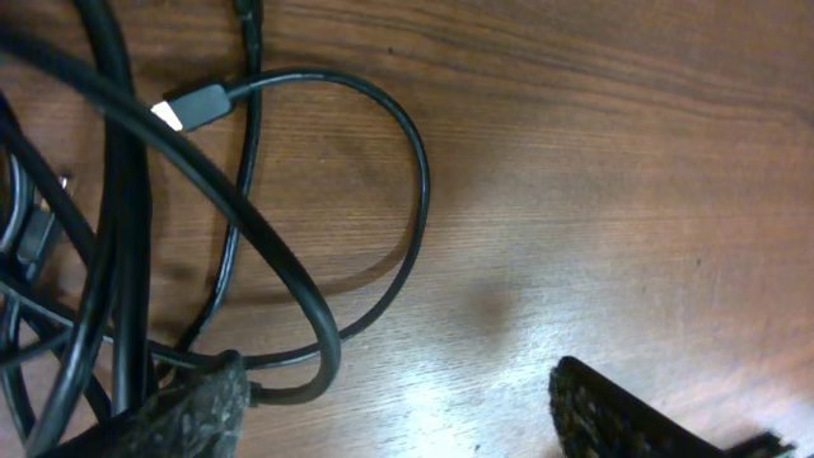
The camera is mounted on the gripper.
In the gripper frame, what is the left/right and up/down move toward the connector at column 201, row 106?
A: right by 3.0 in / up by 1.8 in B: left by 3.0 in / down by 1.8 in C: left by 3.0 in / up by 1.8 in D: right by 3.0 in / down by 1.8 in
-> C
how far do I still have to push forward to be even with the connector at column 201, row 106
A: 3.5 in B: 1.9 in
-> A
